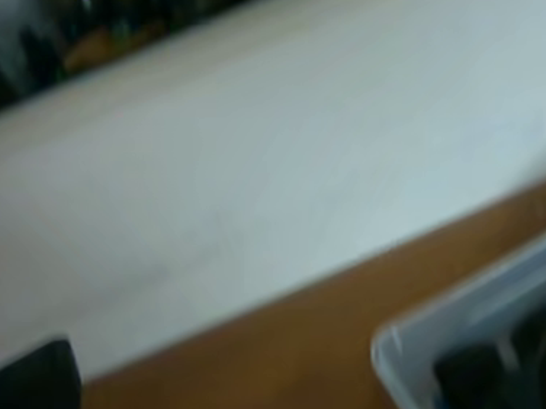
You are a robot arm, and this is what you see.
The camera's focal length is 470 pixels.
the container at x=472, y=315 left/right of gripper = right
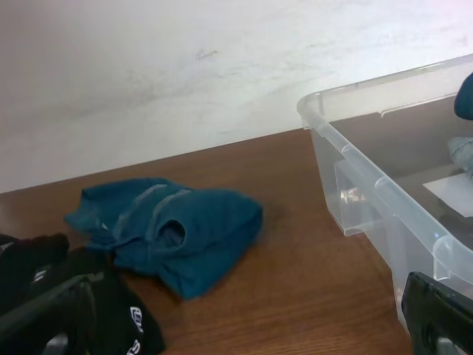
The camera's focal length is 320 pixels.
the black garment at x=126, y=331 left/right of gripper = left
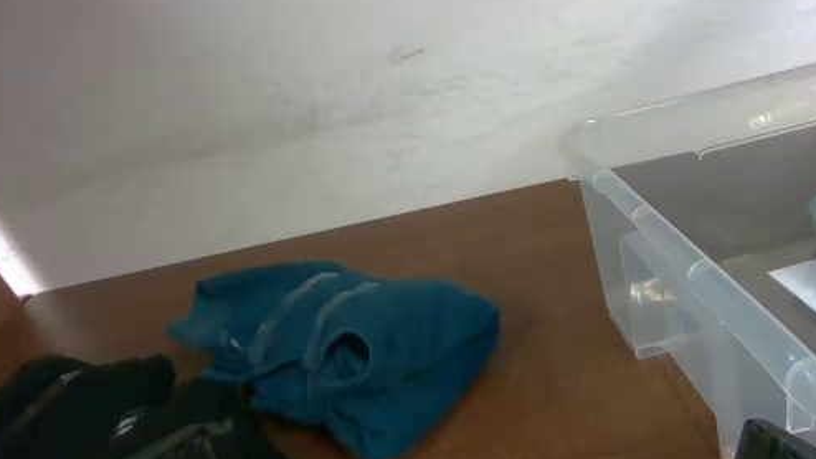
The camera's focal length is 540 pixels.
the container at x=701, y=169 left/right of gripper = right
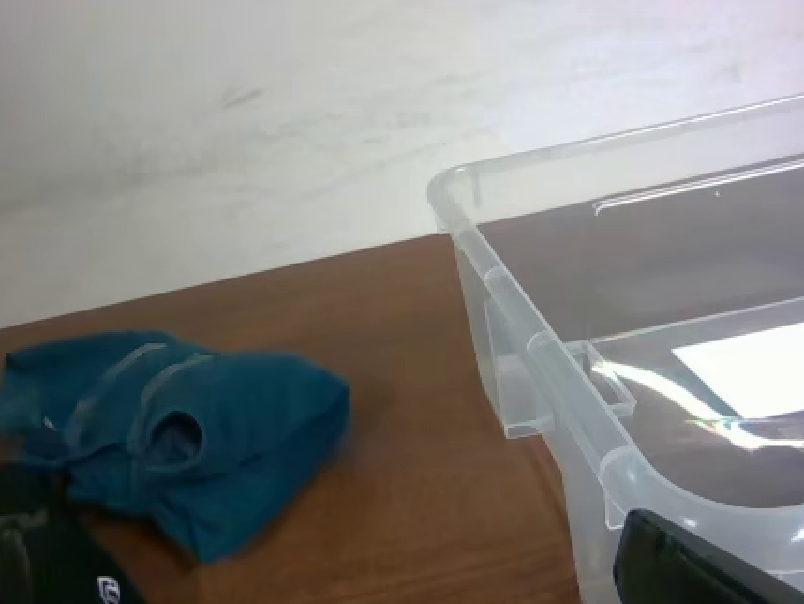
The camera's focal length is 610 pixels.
the container at x=690, y=254 left/right of gripper = right
